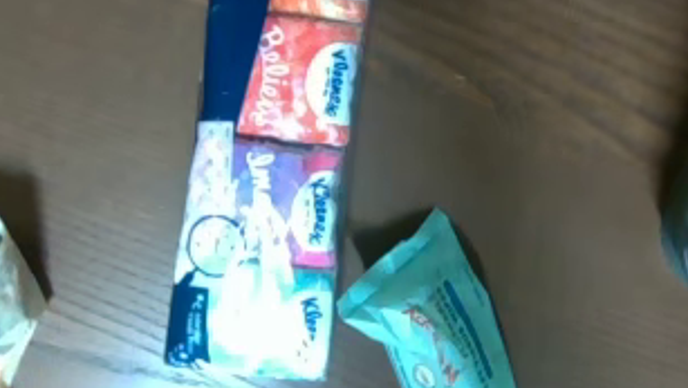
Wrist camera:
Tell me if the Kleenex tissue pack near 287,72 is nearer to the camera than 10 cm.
Nope
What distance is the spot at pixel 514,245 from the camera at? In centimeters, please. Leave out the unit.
39.5
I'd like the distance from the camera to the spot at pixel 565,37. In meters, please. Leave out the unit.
0.390
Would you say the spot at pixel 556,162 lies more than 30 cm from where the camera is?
Yep
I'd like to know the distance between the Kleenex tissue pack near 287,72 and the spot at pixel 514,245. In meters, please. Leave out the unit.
0.159
